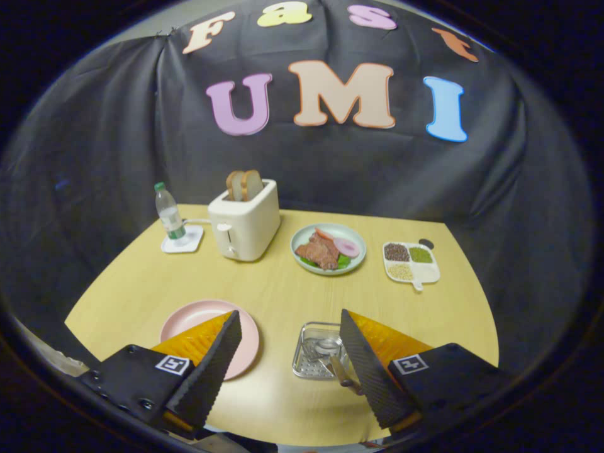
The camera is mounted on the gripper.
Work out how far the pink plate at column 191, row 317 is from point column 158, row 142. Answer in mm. 905
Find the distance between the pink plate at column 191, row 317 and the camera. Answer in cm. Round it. 35
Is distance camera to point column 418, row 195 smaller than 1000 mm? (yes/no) Yes
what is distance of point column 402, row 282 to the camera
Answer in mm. 441
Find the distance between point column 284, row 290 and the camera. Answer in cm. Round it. 44
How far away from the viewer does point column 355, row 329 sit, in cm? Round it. 11
